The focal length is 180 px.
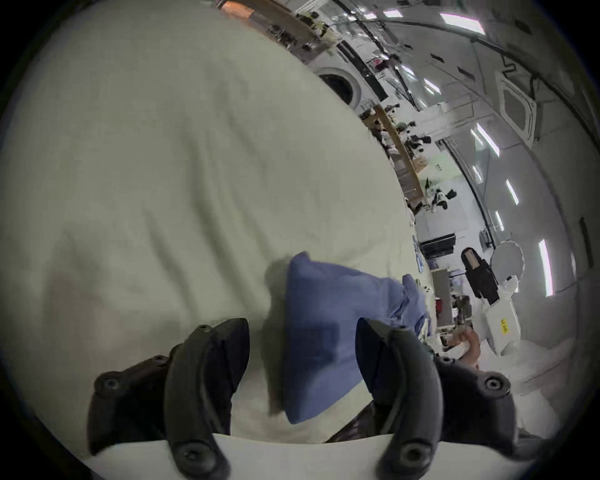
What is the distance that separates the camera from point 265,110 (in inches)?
7.20

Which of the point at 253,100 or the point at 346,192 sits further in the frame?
the point at 346,192

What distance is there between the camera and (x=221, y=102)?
133 millimetres

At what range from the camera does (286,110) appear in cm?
22.3

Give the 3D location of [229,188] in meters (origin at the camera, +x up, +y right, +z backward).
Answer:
(0.038, -0.052, -0.121)

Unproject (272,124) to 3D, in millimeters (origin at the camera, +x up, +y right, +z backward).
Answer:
(141, -33, -186)

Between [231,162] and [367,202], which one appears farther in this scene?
[367,202]

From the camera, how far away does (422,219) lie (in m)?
4.128

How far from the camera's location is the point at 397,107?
4.609 meters

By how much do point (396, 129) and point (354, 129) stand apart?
210.76 inches

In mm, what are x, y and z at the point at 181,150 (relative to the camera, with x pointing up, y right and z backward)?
(63, -83, -96)

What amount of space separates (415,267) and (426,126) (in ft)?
21.806

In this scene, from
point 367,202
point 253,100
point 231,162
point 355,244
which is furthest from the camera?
point 367,202

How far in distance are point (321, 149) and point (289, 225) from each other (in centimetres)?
17.4

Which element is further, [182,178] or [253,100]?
[253,100]

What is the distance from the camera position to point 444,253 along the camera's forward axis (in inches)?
153.13

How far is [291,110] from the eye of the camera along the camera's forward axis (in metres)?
0.236

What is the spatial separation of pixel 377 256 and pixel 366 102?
136.2cm

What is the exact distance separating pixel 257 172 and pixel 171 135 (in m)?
0.079

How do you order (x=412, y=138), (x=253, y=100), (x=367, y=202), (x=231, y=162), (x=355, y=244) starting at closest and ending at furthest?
1. (x=231, y=162)
2. (x=253, y=100)
3. (x=355, y=244)
4. (x=367, y=202)
5. (x=412, y=138)

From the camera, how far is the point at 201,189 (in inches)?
4.05

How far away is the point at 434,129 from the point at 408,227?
6.687 m

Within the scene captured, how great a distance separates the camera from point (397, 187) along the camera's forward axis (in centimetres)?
86.9
